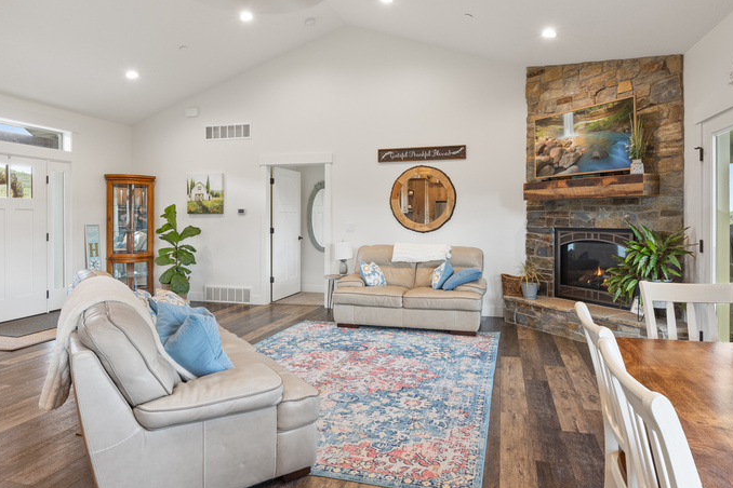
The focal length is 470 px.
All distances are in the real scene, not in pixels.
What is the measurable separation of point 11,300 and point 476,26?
605 cm

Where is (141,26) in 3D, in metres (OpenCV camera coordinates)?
(-2.26, -2.22, 4.69)

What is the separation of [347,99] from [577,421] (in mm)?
4680

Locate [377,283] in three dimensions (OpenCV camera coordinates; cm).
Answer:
(15, 43, 548)

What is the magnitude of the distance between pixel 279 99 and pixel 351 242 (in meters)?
2.22

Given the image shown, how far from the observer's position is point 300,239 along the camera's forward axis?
766 centimetres

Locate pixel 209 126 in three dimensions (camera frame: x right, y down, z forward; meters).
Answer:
(-2.23, -1.71, 6.72)

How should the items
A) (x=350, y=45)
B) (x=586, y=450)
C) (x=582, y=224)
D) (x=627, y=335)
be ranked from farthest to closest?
1. (x=350, y=45)
2. (x=582, y=224)
3. (x=627, y=335)
4. (x=586, y=450)

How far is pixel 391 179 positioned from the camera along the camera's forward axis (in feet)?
19.8

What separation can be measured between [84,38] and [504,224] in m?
4.92

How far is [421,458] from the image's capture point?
8.21ft

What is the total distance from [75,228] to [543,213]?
5929 mm

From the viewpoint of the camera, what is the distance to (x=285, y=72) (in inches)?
249

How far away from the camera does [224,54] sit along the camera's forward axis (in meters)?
5.77

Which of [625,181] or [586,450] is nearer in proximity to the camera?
[586,450]

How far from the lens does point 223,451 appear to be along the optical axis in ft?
7.03

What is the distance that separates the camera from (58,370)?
6.95 ft

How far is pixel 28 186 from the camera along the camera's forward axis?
5824 millimetres

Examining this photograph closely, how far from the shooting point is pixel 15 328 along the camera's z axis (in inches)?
211

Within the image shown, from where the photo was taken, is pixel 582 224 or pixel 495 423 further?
pixel 582 224

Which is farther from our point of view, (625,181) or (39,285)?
(39,285)

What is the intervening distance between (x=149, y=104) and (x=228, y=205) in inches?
69.4

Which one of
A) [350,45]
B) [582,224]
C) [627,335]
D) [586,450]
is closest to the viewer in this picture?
[586,450]
